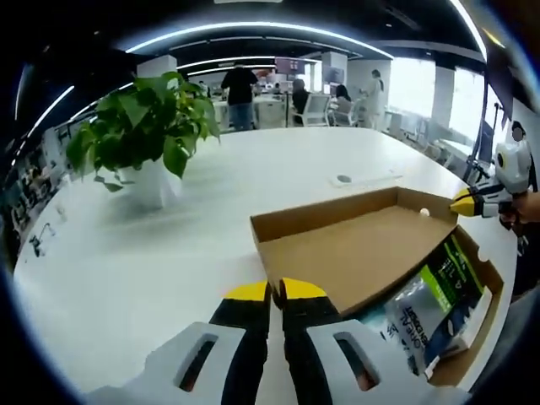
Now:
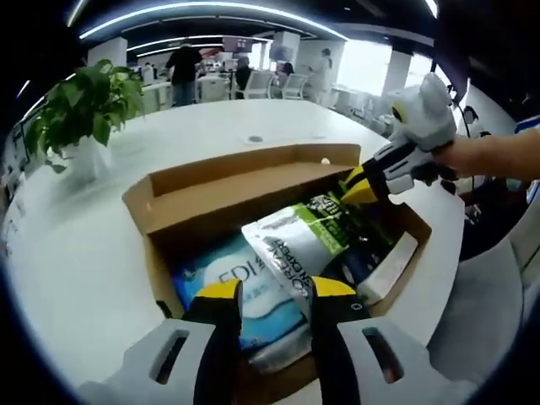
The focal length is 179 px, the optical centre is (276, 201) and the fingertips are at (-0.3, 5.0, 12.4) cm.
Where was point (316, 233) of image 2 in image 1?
[435, 295]
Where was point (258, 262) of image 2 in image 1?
[389, 331]
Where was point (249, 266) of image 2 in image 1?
[381, 334]
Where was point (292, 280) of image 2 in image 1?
[414, 341]
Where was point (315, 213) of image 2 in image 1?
[435, 274]
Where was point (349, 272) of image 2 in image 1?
[451, 326]
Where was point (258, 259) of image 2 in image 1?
[391, 328]
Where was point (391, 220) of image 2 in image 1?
[480, 275]
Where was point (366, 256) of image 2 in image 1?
[464, 309]
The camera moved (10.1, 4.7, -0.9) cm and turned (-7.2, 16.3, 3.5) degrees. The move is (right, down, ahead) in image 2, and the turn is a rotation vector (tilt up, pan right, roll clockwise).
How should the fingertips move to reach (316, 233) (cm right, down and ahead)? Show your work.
Match in image 1: (435, 295)
Lens distortion: too large to triangulate
Depth by eye: about 18.5 cm
Right of the camera: about 4.3 cm
Down from the camera: about 3.4 cm
Offset = (right, down, depth) - fingertips = (4.3, 3.4, 18.5) - (-0.3, 5.0, 12.4) = (4.6, -1.6, 6.1) cm
If I closed now, would that point be between the fingertips? no
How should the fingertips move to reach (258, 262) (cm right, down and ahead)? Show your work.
Match in image 1: (389, 331)
Lens distortion: too large to triangulate
Depth by eye: about 16.9 cm
Right of the camera: about -1.8 cm
Down from the camera: about 6.1 cm
Offset = (right, down, depth) - fingertips = (-1.8, 6.1, 16.9) - (-0.3, 5.0, 12.4) = (-1.5, 1.1, 4.5) cm
If I closed now, would that point be between the fingertips? no
